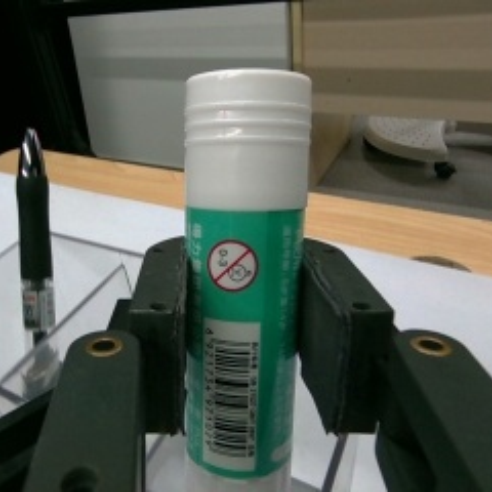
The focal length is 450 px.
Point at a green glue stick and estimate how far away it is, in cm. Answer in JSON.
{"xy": [247, 105], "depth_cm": 7.7}
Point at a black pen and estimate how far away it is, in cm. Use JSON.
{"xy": [31, 183], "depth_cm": 15.8}
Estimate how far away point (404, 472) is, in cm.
6.5
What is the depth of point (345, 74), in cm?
124.8
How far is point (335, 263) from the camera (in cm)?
8.9
